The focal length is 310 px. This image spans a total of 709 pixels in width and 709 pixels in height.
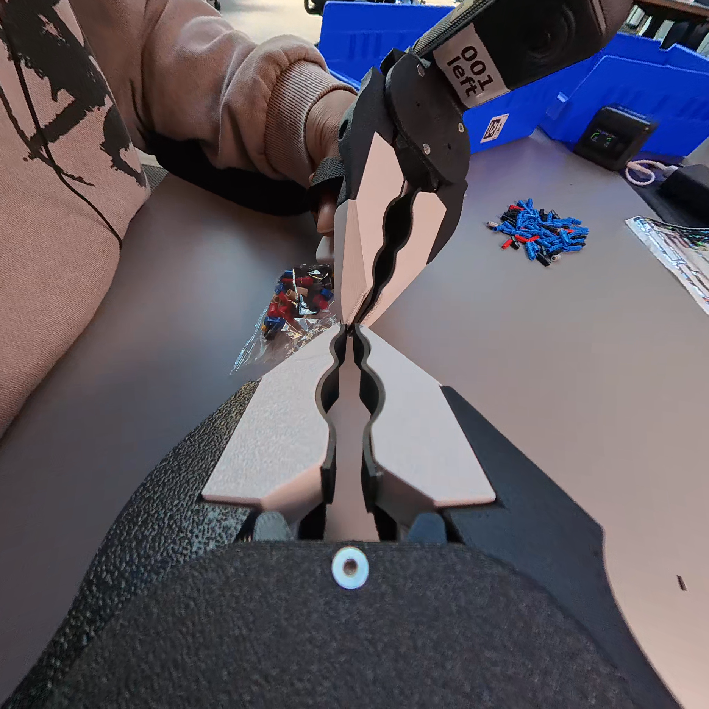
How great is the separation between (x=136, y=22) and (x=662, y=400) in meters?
0.497

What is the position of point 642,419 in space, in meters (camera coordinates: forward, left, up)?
(0.214, -0.200, -0.045)

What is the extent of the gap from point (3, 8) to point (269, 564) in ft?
0.926

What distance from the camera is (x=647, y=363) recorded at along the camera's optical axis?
9.61 inches

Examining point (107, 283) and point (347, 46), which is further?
point (347, 46)

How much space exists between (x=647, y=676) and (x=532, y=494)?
27 millimetres

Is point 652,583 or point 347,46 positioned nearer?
point 652,583

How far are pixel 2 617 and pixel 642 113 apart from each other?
817 mm

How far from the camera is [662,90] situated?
43.9 centimetres

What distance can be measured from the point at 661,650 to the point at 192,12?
1.711 ft

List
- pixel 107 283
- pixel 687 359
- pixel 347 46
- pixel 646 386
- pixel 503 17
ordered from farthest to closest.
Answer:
pixel 347 46 → pixel 687 359 → pixel 646 386 → pixel 107 283 → pixel 503 17

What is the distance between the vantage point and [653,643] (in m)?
0.143

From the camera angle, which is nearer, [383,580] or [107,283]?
[383,580]

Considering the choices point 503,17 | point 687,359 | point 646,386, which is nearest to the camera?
point 503,17

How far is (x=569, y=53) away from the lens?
0.442 ft

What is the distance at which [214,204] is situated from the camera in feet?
0.933

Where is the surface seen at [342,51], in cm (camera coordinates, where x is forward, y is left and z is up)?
(39.9, 1.6, 39.7)

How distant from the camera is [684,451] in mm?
204

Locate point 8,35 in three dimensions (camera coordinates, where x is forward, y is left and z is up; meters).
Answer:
(0.154, 0.176, 0.162)

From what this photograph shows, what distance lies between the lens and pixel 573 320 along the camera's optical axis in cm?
26.2

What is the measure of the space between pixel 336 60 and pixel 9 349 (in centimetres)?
48.2

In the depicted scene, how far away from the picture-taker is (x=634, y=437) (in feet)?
0.672

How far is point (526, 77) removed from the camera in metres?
0.154
